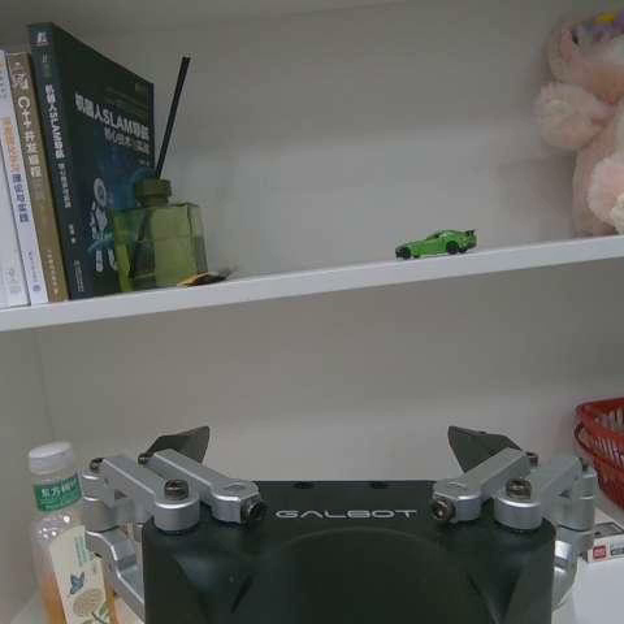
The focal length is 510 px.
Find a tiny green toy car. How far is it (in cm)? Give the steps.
Pixel: (436, 243)
Edges: (396, 248), (476, 238)
Size in pixels = sqrt((476 - 396)^2 + (248 - 238)^2) = 81 px
Actual size: about 8.0 cm
Depth = focal length * actual size / size in pixels = 510 * 8.0 / 81 = 50.4 cm
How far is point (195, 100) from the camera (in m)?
0.658
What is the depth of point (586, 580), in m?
0.520
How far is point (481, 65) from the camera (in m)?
0.661
